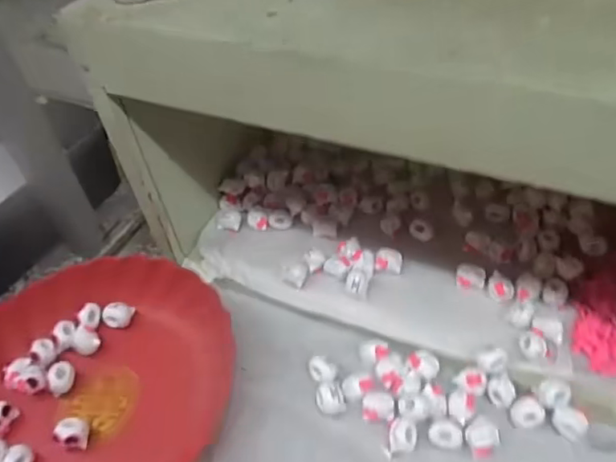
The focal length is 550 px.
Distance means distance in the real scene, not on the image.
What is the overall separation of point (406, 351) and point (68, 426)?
0.918ft

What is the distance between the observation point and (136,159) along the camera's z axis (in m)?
0.482

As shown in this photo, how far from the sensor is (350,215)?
0.586 m

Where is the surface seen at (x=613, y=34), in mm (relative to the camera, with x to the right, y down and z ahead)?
(169, -108, 284)

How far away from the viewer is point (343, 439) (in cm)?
44.8

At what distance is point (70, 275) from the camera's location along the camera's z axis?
570 millimetres

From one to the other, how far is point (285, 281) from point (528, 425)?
9.38 inches

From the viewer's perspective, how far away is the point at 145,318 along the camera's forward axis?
0.548 metres

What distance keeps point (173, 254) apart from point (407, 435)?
28.2cm

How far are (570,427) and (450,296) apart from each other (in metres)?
0.143

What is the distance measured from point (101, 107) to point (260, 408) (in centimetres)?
27.4

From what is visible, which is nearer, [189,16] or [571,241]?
[189,16]

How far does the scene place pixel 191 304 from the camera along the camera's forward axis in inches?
20.70

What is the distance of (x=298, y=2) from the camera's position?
0.355 metres

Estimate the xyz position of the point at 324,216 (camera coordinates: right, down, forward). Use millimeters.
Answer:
(18, -16, 584)

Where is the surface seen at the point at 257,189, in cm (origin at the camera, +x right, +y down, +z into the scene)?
(-5.5, -4.7, 60.6)

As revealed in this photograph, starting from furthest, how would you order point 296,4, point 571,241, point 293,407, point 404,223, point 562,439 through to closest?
1. point 404,223
2. point 571,241
3. point 293,407
4. point 562,439
5. point 296,4

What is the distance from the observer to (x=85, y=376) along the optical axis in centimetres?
52.2

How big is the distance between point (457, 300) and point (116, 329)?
0.321 m

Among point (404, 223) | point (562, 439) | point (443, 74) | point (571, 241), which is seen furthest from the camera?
point (404, 223)

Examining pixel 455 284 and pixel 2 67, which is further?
pixel 2 67

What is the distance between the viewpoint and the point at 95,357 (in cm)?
53.1

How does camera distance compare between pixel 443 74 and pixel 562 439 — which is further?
pixel 562 439
